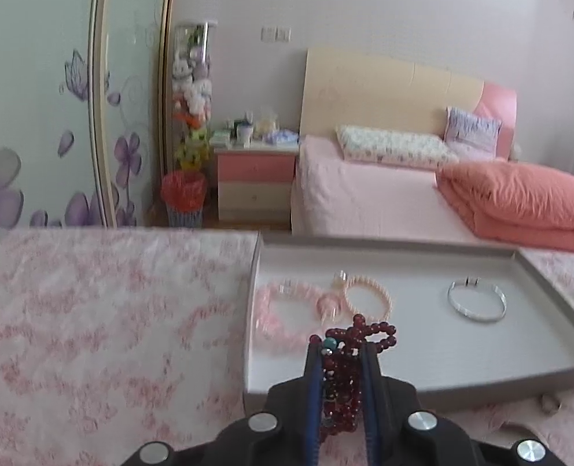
Can you estimate how far the surface at (563, 154) is from the surface at (514, 89), in metres? Answer: 0.8
How far is it from the surface at (446, 143) over to the surface at (131, 443), in metres? Answer: 2.3
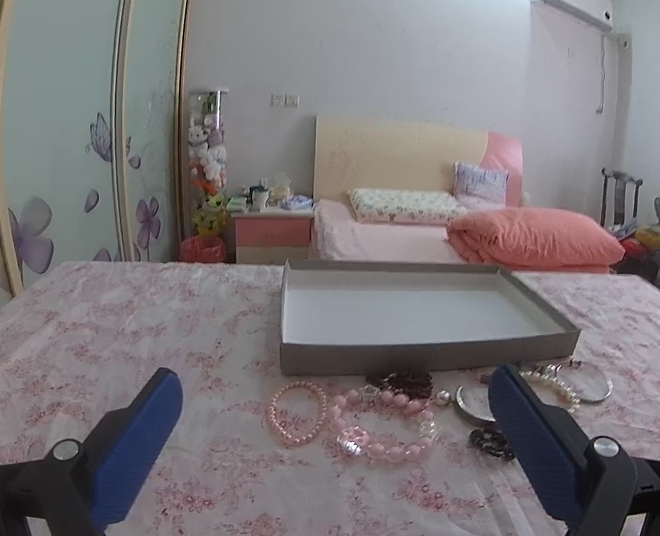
Can you estimate how far the surface at (121, 157) is from the surface at (482, 112), in metres? Answer: 2.3
How far is it from the surface at (298, 115) over to the surface at (318, 201), in metres? Answer: 0.6
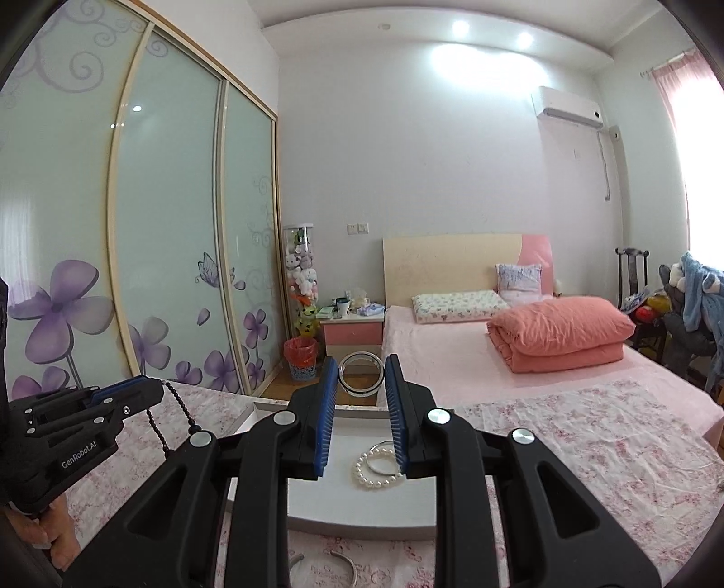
Can you estimate how far the surface at (512, 275) is from the surface at (264, 295), in metres? Answer: 2.0
How far is it from the surface at (548, 253) over to the surface at (325, 98), in metres? Answer: 2.4
